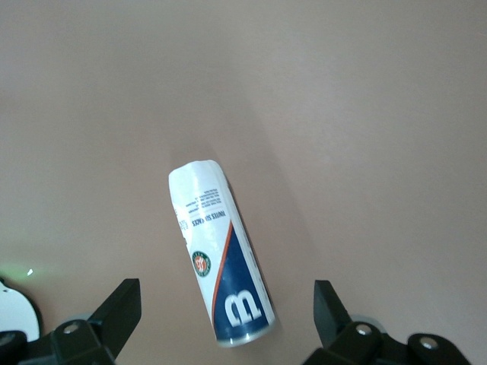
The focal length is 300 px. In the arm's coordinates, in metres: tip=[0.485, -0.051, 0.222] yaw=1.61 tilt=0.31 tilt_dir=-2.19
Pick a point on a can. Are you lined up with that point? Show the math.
Can: at (240, 313)
Where the gripper would land: (281, 251)
Error right in the image ≈ -0.038 m
Error up in the image ≈ -0.063 m
Image right, in the arm's axes = (cos(yaw), sin(yaw)) = (cos(1.61), sin(1.61)) = (-0.039, 0.999)
Image up, in the arm's axes = (-sin(yaw), cos(yaw)) = (-0.999, -0.039)
Move = error right × image right + error up × image up = -0.038 × (-0.039, 0.999) + (-0.063) × (-0.999, -0.039) = (0.064, -0.036) m
Goal = tip + move = (0.485, -0.051) + (0.064, -0.036) = (0.549, -0.087) m
Length of the move = √(0.064² + (-0.036)²) = 0.073 m
Lined up (within 0.02 m)? 0.073 ≥ 0.02, so no
